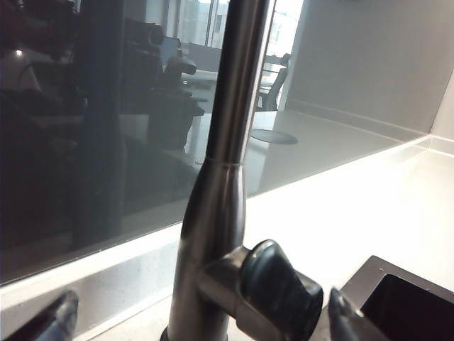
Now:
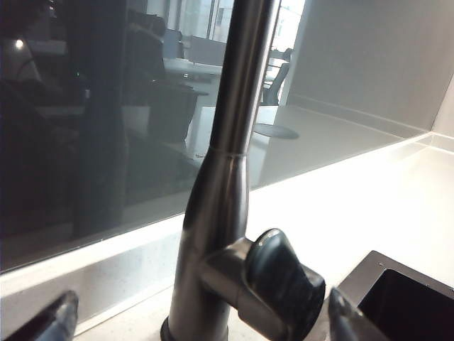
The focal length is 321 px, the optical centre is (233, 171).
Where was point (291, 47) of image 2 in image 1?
[289, 52]
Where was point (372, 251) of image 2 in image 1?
[372, 256]
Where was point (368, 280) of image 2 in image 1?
[368, 286]
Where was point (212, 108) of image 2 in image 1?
[210, 115]
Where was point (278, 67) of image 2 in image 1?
[276, 73]
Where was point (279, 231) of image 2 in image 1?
[274, 243]
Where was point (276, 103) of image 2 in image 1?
[275, 108]
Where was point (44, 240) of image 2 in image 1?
[42, 252]
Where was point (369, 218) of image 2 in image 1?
[369, 223]
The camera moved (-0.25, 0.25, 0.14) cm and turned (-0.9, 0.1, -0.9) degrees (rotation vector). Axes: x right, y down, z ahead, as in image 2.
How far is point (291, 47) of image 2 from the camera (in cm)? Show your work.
In image 1: (289, 52)
Lens distortion: small
Without the rotation = (289, 52) rotated by (0.9, -0.1, 0.9) degrees = (291, 47)
Disparity in x = 291 − 291 = 0 px, too small to triangulate
Depth by eye ≈ 35.6 cm
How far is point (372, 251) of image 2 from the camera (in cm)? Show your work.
In image 1: (372, 256)
Lens distortion: small
Without the rotation = (372, 256) rotated by (0.9, -0.1, 0.9) degrees = (369, 253)
Disparity in x = 369 − 372 = -3 px, too small to triangulate
Depth by eye ≈ 39.6 cm
